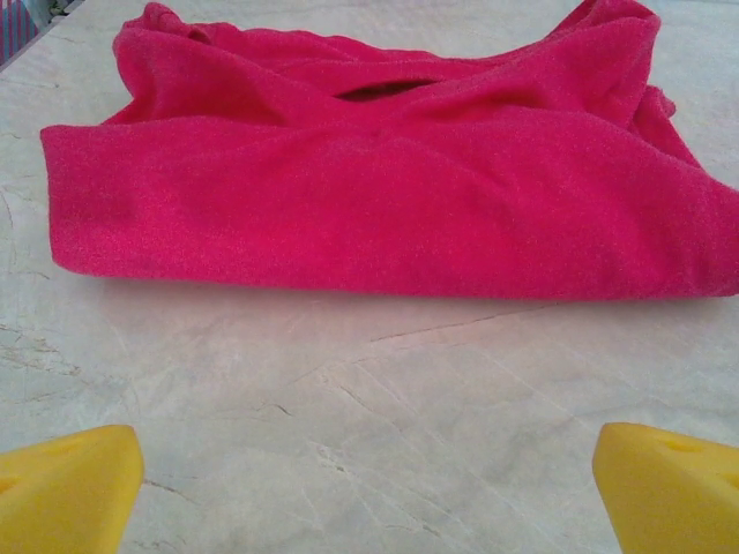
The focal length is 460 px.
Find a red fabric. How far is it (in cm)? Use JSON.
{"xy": [270, 158], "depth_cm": 15.9}
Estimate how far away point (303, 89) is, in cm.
19.5
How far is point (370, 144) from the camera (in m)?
0.165
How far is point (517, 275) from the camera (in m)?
0.159
